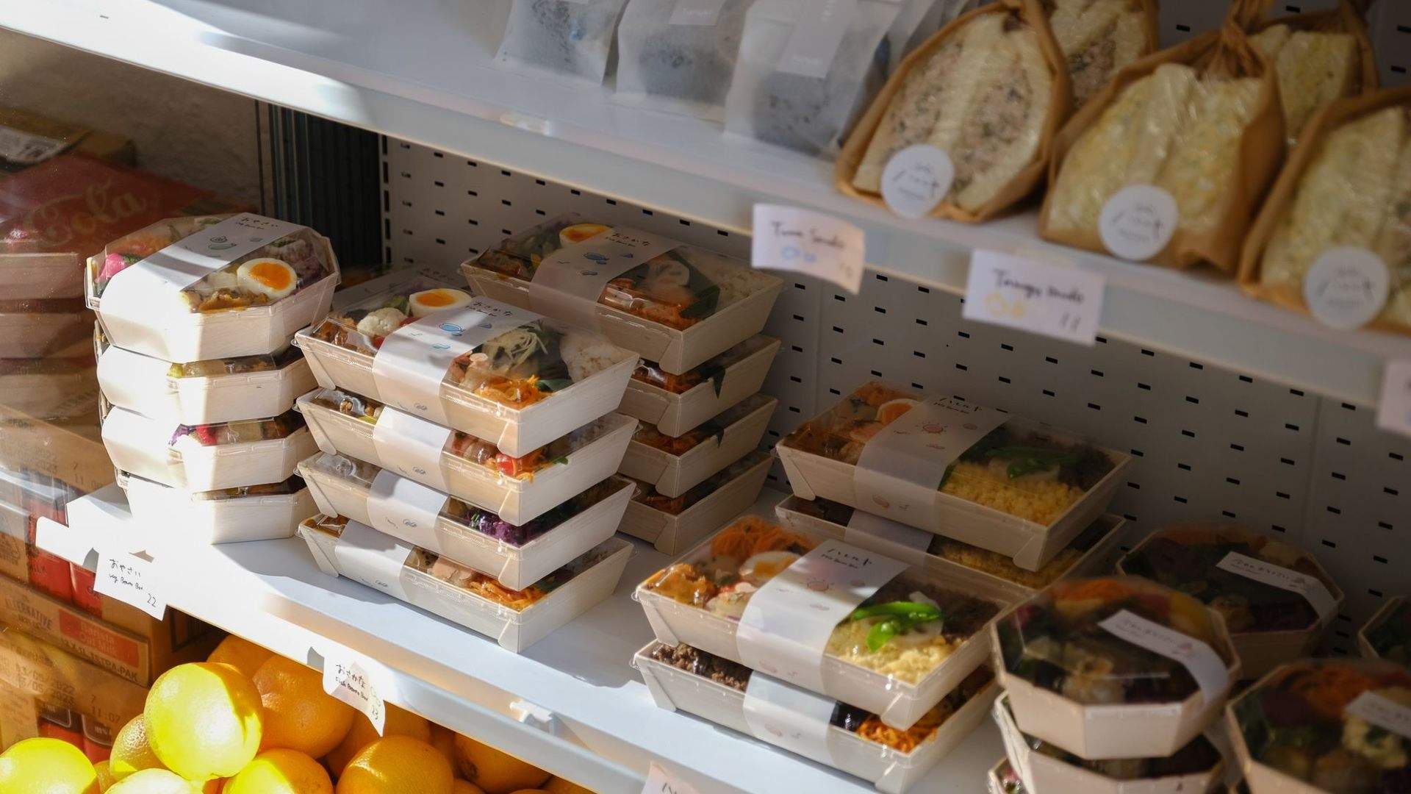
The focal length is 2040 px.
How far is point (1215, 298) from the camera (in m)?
0.87
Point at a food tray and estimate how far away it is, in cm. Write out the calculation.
Pixel: (834, 668)
Opposite edges: (648, 620), (984, 663)
Size in pixels = √((984 − 648)² + (663 − 620)²) = 339 px
Physical size ≈ 17.6 cm
Distance from the camera = focal length × physical size / size in pixels = 2040 × 17.6 / 339 = 105.9 cm
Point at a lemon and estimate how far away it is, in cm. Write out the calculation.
Pixel: (203, 720)
Opposite edges: (167, 671), (240, 769)
Size in pixels = √((240 − 167)² + (769 − 671)²) = 122 px
Physical size ≈ 7.3 cm
Distance from the camera = focal length × physical size / size in pixels = 2040 × 7.3 / 122 = 122.1 cm
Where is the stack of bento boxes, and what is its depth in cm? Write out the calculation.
Pixel: (209, 372)
Opposite edges: (206, 541), (209, 216)
Size in pixels = √((209 − 206)² + (541 − 216)²) = 325 px
Physical size ≈ 19.7 cm
Distance from the camera = focal length × physical size / size in pixels = 2040 × 19.7 / 325 = 123.7 cm
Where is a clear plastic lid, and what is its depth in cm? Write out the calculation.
Pixel: (863, 634)
Opposite edges: (656, 573), (972, 634)
Size in pixels = √((972 − 656)² + (634 − 573)²) = 322 px
Physical size ≈ 17.1 cm
Distance from the camera = focal length × physical size / size in pixels = 2040 × 17.1 / 322 = 108.3 cm
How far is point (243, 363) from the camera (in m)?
1.23
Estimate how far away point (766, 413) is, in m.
1.28
